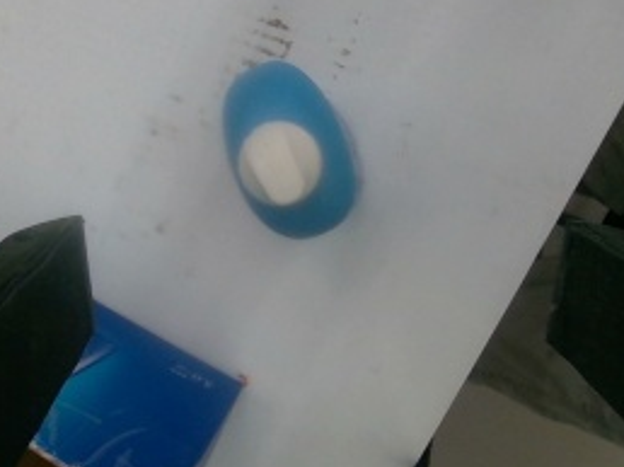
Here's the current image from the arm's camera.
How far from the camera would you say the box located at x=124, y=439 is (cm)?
The depth is 29.6 centimeters.
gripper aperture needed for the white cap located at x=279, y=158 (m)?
Approximately 0.031 meters.
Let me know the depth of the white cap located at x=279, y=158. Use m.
It's roughly 0.199 meters from the lens.
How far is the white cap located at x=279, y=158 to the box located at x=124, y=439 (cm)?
Roughly 19.8 centimeters in a straight line.
